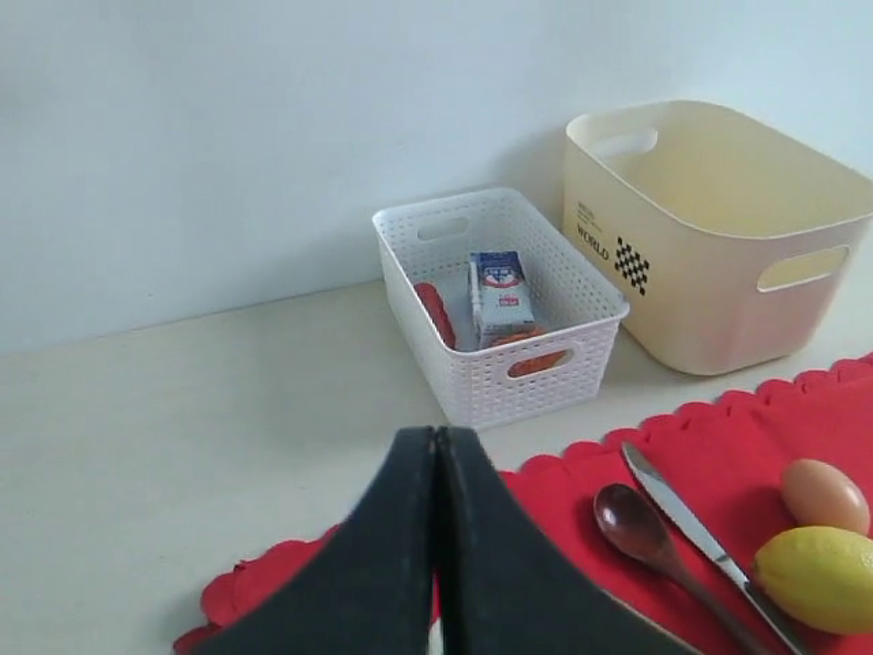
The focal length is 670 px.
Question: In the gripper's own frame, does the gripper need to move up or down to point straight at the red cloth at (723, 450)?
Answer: down

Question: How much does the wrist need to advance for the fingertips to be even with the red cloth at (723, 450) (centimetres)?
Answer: 31.6 centimetres

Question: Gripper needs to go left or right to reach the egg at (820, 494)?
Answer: right

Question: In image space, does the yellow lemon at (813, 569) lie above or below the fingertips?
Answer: below

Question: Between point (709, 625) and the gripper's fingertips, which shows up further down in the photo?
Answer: point (709, 625)

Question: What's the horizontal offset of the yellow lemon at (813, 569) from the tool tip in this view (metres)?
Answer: 0.203 metres right

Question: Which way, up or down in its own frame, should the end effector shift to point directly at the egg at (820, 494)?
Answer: down

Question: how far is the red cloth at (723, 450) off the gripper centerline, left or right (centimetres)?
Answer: 20.6 centimetres right

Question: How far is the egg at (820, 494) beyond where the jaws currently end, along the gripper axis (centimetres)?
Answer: 24.7 centimetres

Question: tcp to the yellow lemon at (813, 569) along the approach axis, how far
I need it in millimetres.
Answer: 191 millimetres

